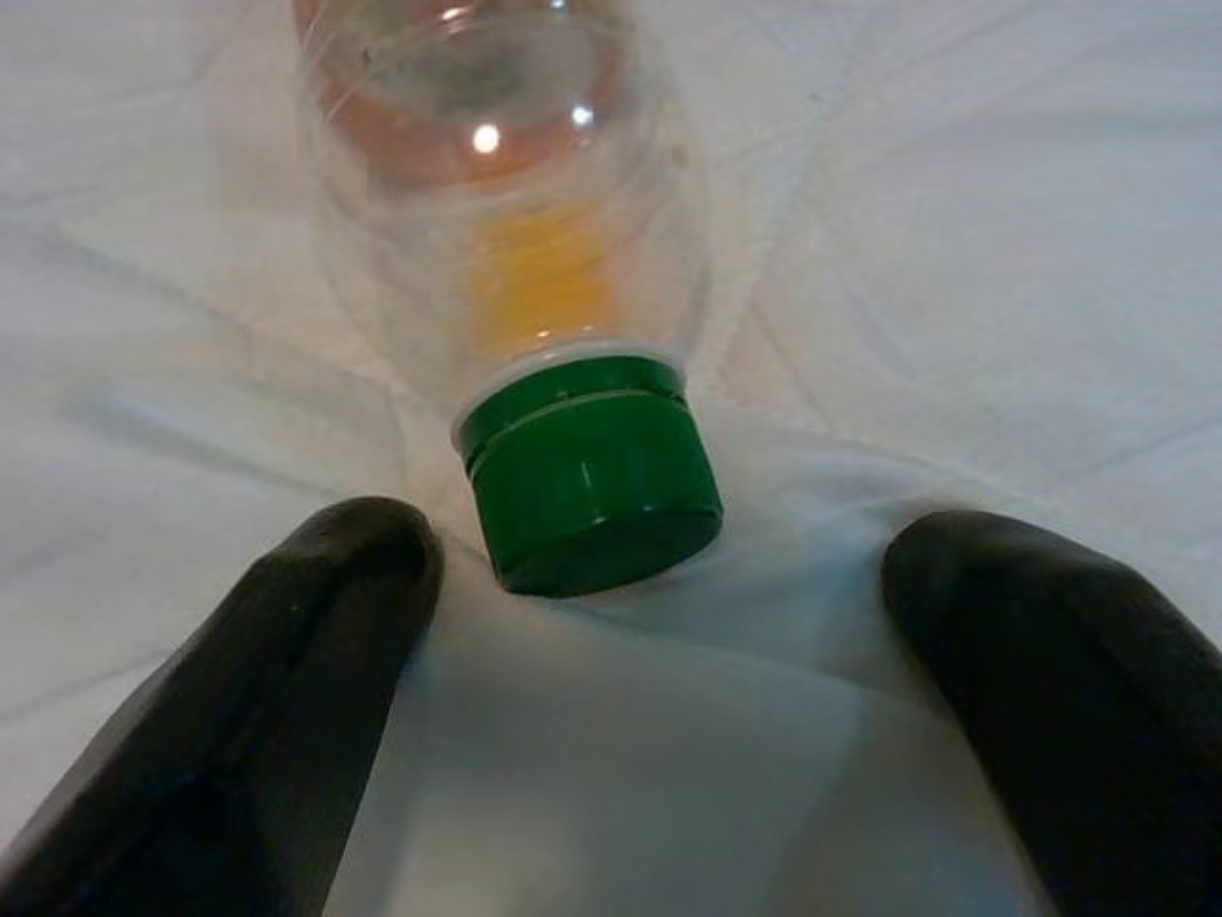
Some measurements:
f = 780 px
What's the grasp width for the green cap at (587, 469) in centimetres? Tell me briefly.
Side to side, the width of the green cap at (587, 469) is about 2.8 cm.
How far is the green cap at (587, 469) from where the picture was taken in centimetres? Tell me briefly.
The camera sees the green cap at (587, 469) at a depth of 8.8 cm.
